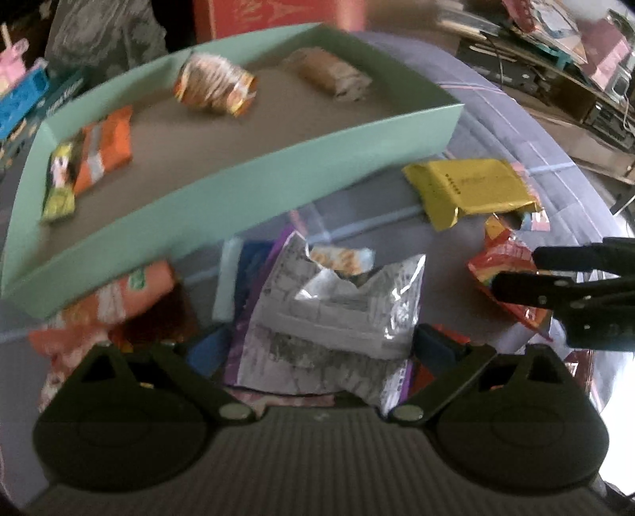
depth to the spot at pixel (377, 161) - 21.5 centimetres
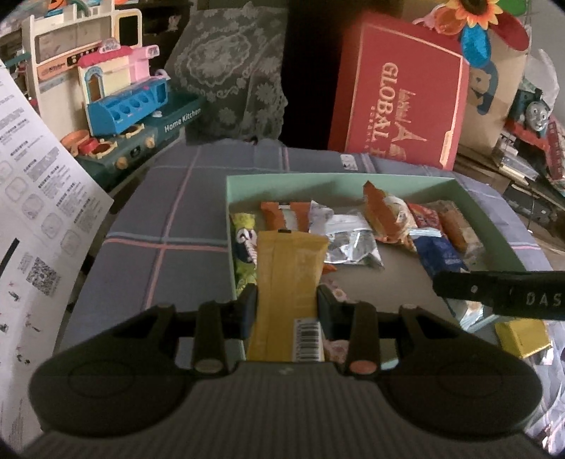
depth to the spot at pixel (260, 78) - 76.3 centimetres
